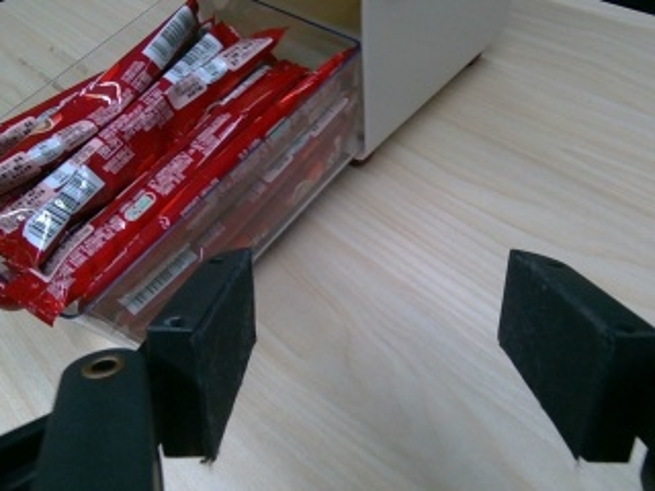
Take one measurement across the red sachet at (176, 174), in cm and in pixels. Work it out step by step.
True span: about 14.8 cm
Opposite edges: (24, 308), (298, 68)
Span in the image = sqrt((298 - 24)^2 + (308 - 68)^2) = 364 px
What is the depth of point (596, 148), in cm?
26.1
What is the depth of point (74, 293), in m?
0.153
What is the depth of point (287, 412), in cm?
18.6
